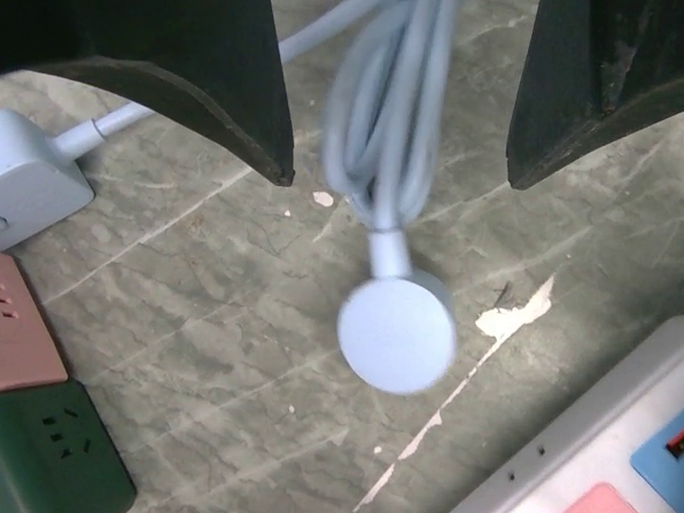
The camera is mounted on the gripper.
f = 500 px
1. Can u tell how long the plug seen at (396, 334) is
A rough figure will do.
2 inches
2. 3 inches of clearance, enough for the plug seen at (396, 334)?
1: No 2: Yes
2
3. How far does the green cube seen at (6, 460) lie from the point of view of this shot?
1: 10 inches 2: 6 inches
2
